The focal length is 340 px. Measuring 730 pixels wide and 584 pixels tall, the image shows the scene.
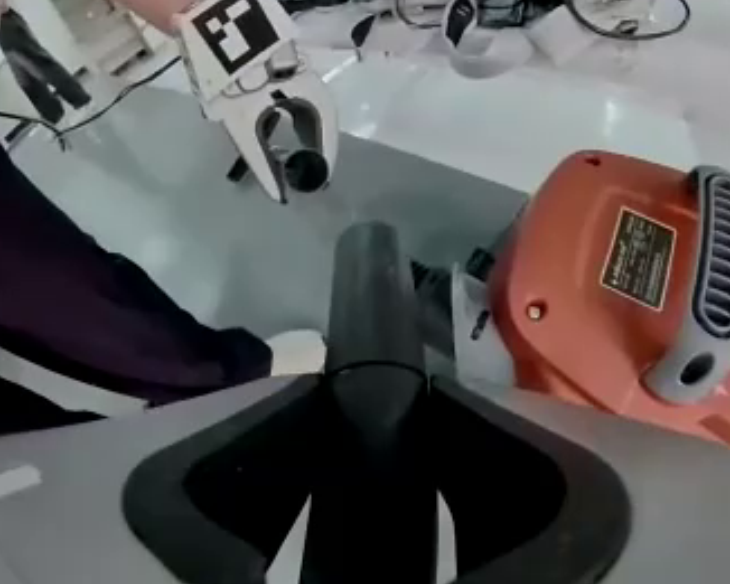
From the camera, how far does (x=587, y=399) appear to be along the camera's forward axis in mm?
163

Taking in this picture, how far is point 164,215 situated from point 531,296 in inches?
46.06

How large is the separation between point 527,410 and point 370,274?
0.076 m

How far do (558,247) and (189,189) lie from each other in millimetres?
1165

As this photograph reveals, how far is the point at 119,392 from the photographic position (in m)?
0.405

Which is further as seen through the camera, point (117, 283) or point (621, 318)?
point (117, 283)

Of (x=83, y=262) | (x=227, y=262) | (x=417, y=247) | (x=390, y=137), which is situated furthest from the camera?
(x=390, y=137)

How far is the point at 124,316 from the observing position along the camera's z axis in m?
0.346

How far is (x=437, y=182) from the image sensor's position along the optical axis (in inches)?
29.90

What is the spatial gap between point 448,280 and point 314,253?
0.584 m

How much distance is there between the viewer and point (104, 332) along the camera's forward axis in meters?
0.330

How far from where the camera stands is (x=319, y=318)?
0.723 meters

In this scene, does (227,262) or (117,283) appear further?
(227,262)

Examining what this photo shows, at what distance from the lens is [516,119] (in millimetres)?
942

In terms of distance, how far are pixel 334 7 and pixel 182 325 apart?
826 mm

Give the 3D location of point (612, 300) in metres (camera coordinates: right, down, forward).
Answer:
(0.136, 0.011, 0.165)

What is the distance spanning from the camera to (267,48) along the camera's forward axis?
207 mm

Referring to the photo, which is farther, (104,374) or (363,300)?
(104,374)

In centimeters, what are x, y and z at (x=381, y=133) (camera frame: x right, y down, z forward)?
(5.7, -54.9, 108.3)

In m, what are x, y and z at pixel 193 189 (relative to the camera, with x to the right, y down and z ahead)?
(-0.584, -0.325, 1.037)

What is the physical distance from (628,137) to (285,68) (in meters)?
1.071

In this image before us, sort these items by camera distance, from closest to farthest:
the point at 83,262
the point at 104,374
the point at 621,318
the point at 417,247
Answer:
the point at 621,318, the point at 83,262, the point at 104,374, the point at 417,247

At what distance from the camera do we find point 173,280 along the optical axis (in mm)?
896
